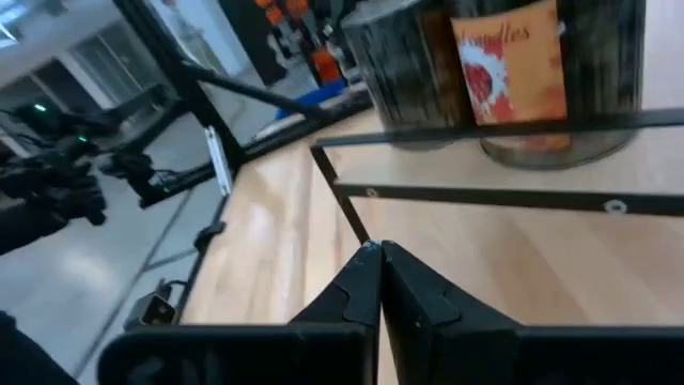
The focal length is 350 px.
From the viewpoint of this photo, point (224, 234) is 23.2 inches away.
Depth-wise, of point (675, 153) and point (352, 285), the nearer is point (352, 285).
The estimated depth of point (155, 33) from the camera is 24.9 inches.
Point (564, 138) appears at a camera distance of 6.3 inches.
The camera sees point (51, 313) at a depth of 100.6 inches.
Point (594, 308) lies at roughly 9.8 inches from the camera.
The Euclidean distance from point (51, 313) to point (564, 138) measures 135.4 inches.
